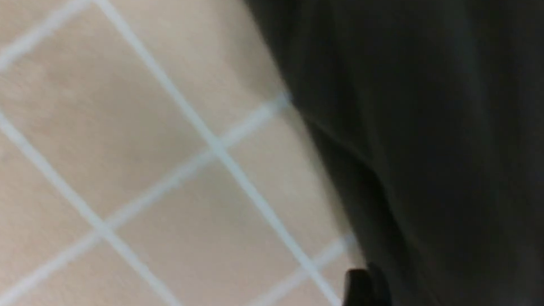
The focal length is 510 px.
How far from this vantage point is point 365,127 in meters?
0.15

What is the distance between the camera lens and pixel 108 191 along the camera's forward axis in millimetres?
148

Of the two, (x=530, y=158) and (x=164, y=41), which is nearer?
(x=164, y=41)

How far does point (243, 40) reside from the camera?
0.473 ft

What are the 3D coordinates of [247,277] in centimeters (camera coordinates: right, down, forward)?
(-0.8, 3.9, 16.1)

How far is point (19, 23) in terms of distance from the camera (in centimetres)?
13.5

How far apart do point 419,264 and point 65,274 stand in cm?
11.0

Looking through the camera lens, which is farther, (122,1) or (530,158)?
(530,158)

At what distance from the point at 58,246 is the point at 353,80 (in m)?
0.10

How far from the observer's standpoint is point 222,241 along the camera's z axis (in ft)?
0.51

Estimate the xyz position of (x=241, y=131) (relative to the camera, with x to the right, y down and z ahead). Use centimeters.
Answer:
(-0.9, -0.6, 15.0)

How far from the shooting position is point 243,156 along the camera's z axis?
152mm

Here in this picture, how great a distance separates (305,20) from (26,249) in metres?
0.10

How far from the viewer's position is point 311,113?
15.1cm

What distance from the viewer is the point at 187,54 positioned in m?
0.14

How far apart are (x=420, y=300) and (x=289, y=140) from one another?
7.5 cm
